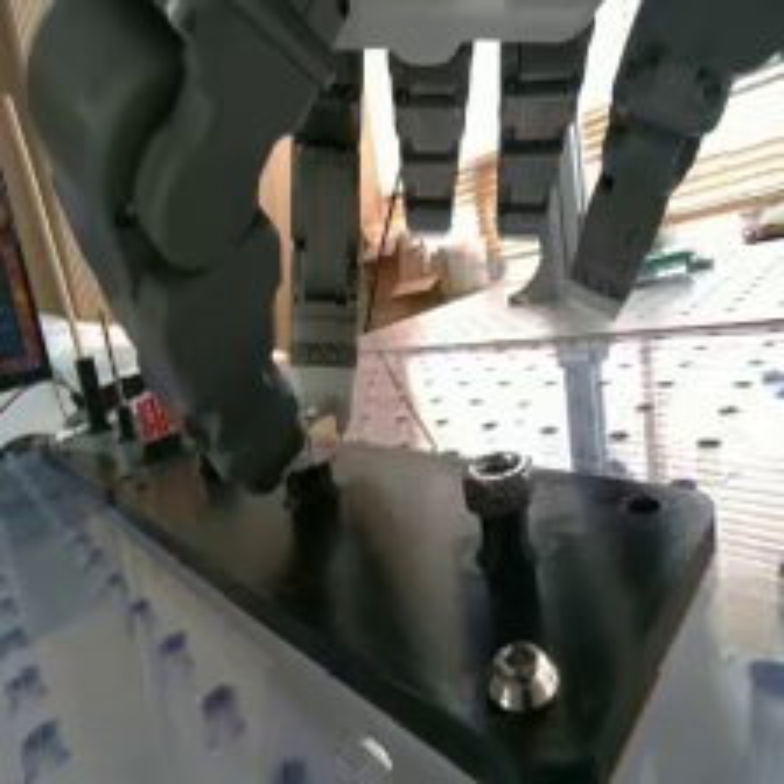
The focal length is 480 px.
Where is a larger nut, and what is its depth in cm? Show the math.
Location: (495, 484)
Endpoints: (463, 484), (530, 484)
Span in pixels = 530 - 463 = 67 px
Real span ≈ 1.2 cm
Distance = focal length * real span / span in pixels = 480 * 1.2 / 67 = 8.6 cm
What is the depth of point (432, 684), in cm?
6.9
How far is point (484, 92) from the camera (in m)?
3.035
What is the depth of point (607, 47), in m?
2.390
